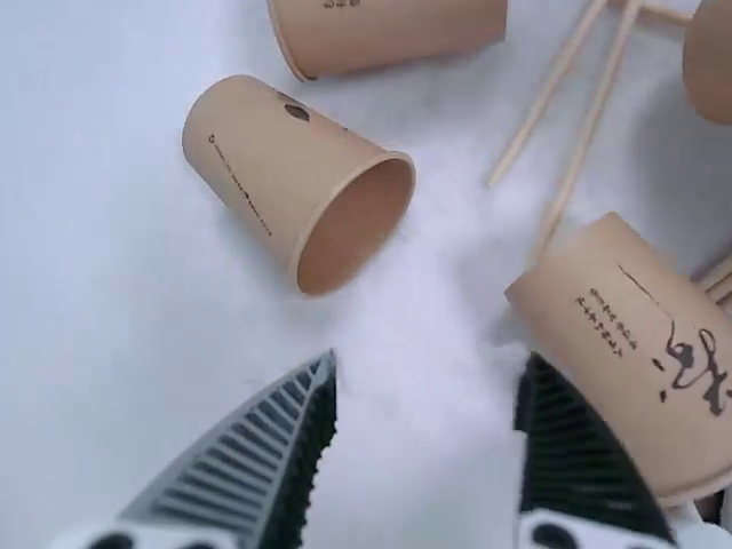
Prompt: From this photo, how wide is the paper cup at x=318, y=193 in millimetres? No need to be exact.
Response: 57 mm.

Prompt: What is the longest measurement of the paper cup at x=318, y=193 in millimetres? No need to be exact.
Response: 103 mm.

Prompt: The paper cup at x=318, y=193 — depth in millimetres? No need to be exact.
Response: 182 mm.

